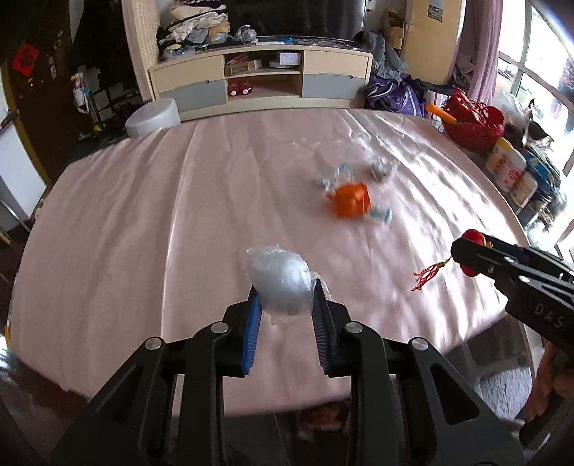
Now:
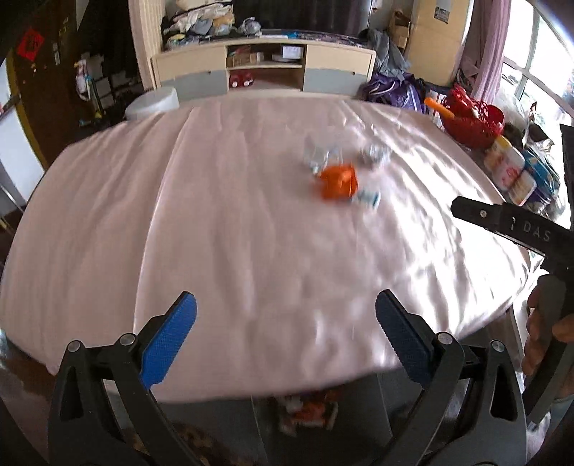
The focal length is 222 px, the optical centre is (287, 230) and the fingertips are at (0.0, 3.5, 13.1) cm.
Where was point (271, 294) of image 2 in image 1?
[294, 315]
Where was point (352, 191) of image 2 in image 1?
[365, 209]
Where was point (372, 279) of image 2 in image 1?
[388, 294]
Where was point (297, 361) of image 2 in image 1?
[323, 375]
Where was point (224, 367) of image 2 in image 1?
[255, 386]
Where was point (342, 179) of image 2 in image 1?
[355, 197]
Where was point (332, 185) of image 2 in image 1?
[345, 203]
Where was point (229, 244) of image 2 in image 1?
[249, 268]
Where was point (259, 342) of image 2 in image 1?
[287, 361]
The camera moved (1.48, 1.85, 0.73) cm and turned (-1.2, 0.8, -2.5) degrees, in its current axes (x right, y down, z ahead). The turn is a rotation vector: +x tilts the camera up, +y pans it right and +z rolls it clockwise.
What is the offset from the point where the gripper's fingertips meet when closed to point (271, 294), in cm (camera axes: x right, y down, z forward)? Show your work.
Match in image 1: (294, 315)
Lens distortion: too large to triangulate
Depth ~ 18.6 cm
Right of the camera ~ -1.4 cm
Down from the camera ~ 5.5 cm
From the fingertips = (right, down, depth) - fingertips = (-1.4, 5.5, 18.6) - (0.0, 3.5, 13.1) = (-1.4, 2.0, 5.5) cm
Would closing now pinch that exact spot? no
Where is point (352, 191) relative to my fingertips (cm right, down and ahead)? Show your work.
Match in image 1: (365, 209)
Lens distortion: small
Without the rotation = (365, 209) rotated by (1.2, -0.8, 2.5) degrees = (363, 208)
Disparity in y = 208 - 191 = 17 px
Pixels from centre = 208 - 230 = -22 px
Depth = (focal length * move down - pixels from centre * move ahead) / disparity = (222 * 1.85 - (-22) * 0.73) / 17 = (410.7 - (-16.06)) / 17 = 426.76 / 17 = 25.1 cm
Right of the camera ~ 7.7 cm
Down from the camera ~ -4.6 cm
From the fingertips = (right, down, depth) - fingertips = (7.7, -4.6, 25.1) - (0.0, 3.5, 13.1) = (7.7, -8.1, 12.0) cm
Would closing now pinch that exact spot? no
